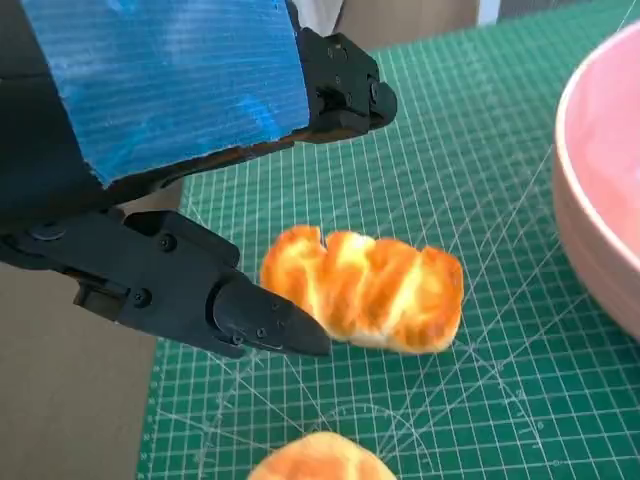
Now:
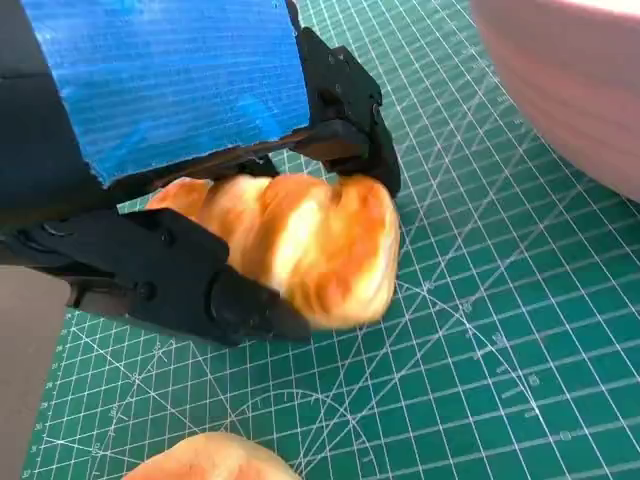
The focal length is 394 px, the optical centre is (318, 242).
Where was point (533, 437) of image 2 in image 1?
[536, 461]
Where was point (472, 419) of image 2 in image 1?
[498, 444]
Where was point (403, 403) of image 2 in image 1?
[452, 426]
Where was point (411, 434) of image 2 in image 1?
[456, 448]
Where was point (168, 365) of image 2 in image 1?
[265, 370]
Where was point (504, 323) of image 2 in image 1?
[524, 383]
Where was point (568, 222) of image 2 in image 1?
[574, 320]
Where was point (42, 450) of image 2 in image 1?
[158, 420]
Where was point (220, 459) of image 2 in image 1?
[349, 455]
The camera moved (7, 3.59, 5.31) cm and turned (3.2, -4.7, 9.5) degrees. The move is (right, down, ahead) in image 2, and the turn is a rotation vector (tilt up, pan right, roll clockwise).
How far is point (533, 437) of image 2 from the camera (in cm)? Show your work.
Same point in image 1: (536, 461)
Lens distortion: small
Corrected for the turn = (536, 461) rotated by (-3.2, 4.7, -9.5) degrees = (627, 458)
Parallax in x = 627 - 533 = 94 px
Pixels from centre = 627 - 318 = 309 px
Depth = (focal length * move right - pixels from centre * move ahead) / parallax = (394 * 7 - 309 * 5.31) / 94 = (2758 - 1640.79) / 94 = 1117.21 / 94 = 11.9 cm
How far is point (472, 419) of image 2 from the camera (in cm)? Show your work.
Same point in image 1: (498, 444)
Lens distortion: small
Corrected for the turn = (498, 444) rotated by (-3.2, 4.7, -9.5) degrees = (581, 445)
Parallax in x = 581 - 472 = 109 px
Pixels from centre = 581 - 318 = 263 px
Depth = (focal length * move right - pixels from centre * move ahead) / parallax = (394 * 7 - 263 * 5.31) / 109 = (2758 - 1396.53) / 109 = 1361.47 / 109 = 12.5 cm
